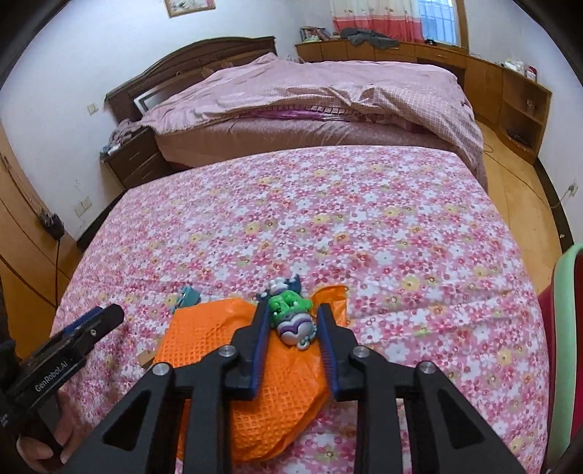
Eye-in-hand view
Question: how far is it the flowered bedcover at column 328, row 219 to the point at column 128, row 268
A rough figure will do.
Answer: about 9 in

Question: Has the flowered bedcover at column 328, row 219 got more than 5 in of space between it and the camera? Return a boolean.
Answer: true

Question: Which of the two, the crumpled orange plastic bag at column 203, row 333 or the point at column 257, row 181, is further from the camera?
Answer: the point at column 257, row 181

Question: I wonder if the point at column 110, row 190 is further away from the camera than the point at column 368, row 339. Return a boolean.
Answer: true

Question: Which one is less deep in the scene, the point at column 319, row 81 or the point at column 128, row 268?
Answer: the point at column 128, row 268

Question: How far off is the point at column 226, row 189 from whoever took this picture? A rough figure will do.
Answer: about 10 in

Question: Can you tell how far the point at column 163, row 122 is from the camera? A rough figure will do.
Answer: about 46 in

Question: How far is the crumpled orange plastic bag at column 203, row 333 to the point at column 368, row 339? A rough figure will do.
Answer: about 4 in

